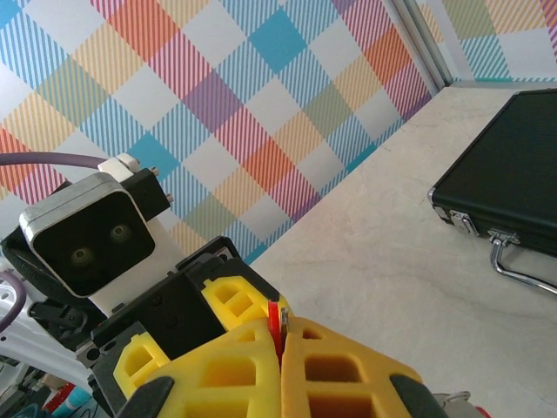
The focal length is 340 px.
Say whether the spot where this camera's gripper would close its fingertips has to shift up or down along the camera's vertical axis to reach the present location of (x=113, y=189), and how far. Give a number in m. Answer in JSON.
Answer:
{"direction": "up", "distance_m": 0.044}

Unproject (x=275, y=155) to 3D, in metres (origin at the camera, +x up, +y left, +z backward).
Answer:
(0.119, -0.002, -0.744)

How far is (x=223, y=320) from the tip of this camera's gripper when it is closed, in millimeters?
62

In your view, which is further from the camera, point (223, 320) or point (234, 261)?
point (234, 261)

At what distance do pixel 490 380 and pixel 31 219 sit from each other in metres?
0.385

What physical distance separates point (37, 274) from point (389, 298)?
395 mm

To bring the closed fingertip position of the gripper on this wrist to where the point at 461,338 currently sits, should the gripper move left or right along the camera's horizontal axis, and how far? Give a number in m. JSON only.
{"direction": "right", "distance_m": 0.198}

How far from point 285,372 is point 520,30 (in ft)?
2.287

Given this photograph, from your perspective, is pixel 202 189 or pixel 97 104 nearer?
pixel 97 104

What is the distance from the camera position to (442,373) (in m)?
0.350

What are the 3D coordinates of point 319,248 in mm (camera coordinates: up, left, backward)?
(-70, -83, -628)

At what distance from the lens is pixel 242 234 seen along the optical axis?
2.577 feet

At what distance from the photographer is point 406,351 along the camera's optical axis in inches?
15.39

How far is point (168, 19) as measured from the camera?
606 mm

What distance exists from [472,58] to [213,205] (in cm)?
60.1

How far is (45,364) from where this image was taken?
1.340 feet

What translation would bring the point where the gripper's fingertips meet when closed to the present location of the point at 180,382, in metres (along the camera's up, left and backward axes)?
(0.003, 0.019, 0.030)

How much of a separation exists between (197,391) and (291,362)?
1.9 cm

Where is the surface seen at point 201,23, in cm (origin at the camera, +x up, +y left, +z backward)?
(34.2, 13.4, -62.1)

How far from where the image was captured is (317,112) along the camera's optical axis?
73.8cm

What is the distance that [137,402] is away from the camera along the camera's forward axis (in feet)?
0.189

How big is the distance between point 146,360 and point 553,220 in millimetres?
364

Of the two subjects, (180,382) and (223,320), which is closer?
(180,382)

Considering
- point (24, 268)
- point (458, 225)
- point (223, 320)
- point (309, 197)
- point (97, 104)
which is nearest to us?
point (223, 320)

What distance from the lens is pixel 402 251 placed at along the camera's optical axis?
0.496m

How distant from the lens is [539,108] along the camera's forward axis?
1.379 feet

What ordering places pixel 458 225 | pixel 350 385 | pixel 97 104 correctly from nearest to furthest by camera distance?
pixel 350 385
pixel 458 225
pixel 97 104
